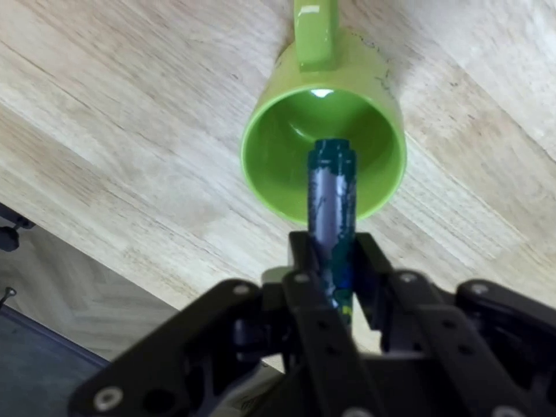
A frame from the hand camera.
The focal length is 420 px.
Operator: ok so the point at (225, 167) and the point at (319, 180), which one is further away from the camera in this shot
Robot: The point at (225, 167)
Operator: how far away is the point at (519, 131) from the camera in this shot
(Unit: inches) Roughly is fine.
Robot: About 12 inches
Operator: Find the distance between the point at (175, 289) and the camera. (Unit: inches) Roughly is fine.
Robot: About 18 inches
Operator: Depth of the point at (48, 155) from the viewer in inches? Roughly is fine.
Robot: About 15 inches
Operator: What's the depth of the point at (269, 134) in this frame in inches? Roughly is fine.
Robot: About 11 inches
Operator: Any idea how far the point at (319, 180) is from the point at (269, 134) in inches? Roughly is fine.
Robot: About 5 inches
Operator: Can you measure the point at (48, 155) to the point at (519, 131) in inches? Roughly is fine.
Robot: About 15 inches
